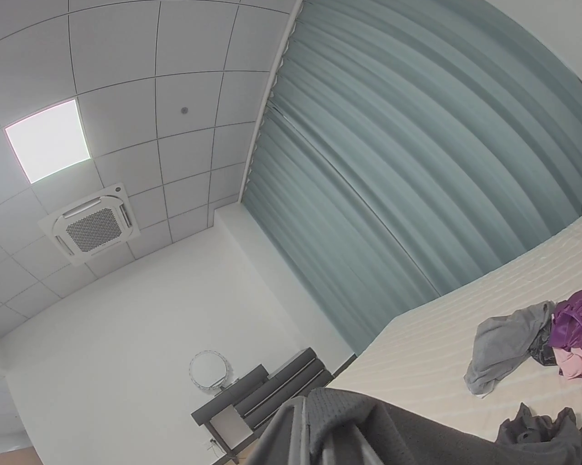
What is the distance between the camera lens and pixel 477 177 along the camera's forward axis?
49.53 inches

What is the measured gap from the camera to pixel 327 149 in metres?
2.135

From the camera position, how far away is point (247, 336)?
9.592ft

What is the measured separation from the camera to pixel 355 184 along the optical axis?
2.039 metres

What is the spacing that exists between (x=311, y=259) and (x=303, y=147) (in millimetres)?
1300

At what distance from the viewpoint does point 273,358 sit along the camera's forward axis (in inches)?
111.63

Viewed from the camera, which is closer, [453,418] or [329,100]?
[453,418]

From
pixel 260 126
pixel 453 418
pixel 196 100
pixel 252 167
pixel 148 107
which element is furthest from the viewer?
pixel 252 167

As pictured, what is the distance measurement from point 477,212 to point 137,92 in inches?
102.93

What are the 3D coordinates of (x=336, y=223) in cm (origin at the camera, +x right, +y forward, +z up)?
(45.1, 236.8, 9.9)

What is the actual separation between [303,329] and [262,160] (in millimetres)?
2212

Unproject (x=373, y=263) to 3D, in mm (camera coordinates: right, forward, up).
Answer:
(780, 2155, -278)

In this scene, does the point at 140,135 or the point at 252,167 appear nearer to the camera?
the point at 140,135

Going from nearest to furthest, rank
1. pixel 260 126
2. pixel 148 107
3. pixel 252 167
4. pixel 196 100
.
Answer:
pixel 148 107 < pixel 196 100 < pixel 260 126 < pixel 252 167

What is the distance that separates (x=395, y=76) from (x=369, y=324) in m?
2.377

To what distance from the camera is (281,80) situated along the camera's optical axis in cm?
224.5

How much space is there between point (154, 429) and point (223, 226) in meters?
2.845

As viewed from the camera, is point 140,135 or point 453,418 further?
point 140,135

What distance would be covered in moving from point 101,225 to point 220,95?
1.826 m

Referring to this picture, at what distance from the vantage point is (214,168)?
9.414ft

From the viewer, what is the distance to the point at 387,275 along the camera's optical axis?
81.43 inches

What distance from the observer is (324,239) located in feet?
8.452

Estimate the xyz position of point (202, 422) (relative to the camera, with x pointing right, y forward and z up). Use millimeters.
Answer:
(-989, 1920, -1956)
